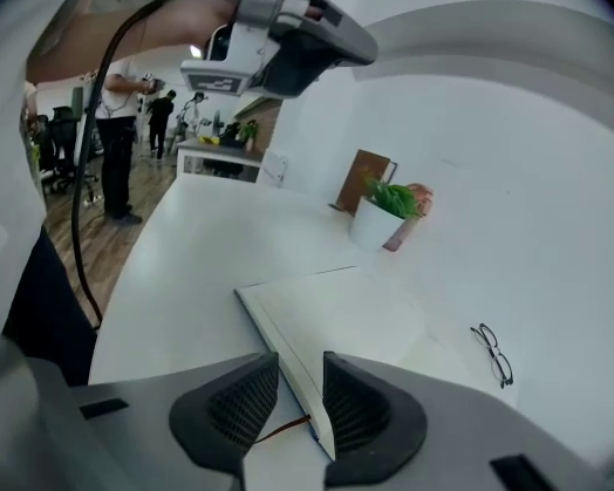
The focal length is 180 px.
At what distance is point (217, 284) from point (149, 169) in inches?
146.95

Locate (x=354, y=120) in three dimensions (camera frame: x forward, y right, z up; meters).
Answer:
(0.707, 0.213, 0.561)

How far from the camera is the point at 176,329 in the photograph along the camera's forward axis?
118 millimetres

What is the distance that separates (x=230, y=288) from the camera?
18.0cm

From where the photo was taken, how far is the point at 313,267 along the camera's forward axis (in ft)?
0.889

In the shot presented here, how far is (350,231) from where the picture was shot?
421mm

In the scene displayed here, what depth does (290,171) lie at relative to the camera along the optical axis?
0.844 metres

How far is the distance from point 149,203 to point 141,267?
218.6 centimetres

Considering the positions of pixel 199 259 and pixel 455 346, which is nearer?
pixel 199 259

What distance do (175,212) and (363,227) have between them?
14.49 inches

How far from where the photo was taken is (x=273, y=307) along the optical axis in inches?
6.83

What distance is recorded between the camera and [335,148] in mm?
813

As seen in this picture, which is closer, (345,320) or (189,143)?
(345,320)

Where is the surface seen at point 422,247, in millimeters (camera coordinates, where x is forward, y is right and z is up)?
(452, 322, -1)

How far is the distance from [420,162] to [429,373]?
0.540 metres

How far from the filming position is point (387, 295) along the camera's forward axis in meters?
0.279

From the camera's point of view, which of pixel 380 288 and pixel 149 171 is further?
pixel 149 171
